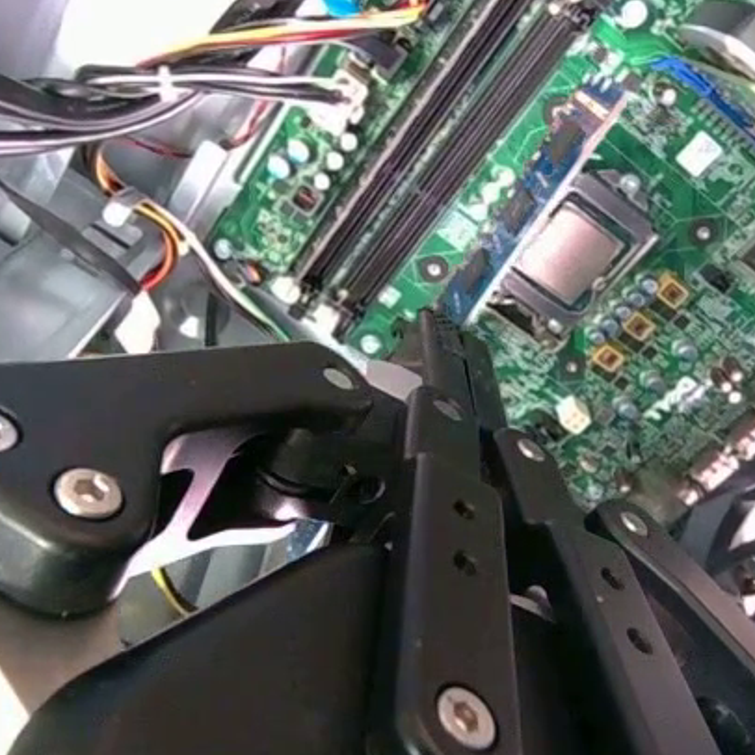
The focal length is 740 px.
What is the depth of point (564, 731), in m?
0.079
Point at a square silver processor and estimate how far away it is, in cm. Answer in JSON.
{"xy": [577, 250], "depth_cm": 28.6}
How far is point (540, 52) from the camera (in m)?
0.253
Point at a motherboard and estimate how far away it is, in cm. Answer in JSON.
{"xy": [688, 188], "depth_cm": 27.7}
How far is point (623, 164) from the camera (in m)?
0.273
